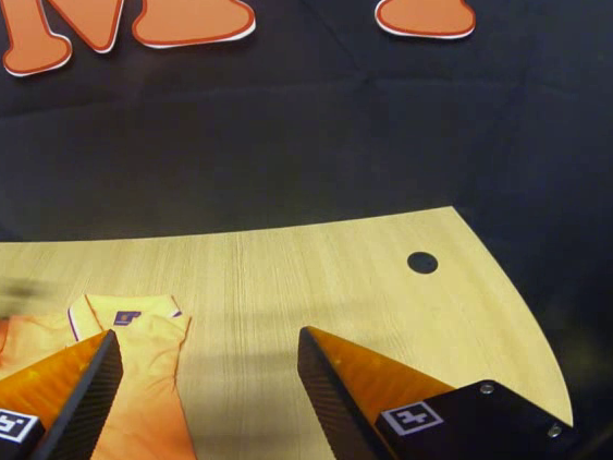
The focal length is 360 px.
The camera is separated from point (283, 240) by 25.2 inches.
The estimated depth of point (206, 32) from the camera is 14.1 inches.
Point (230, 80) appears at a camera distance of 16.5 inches.
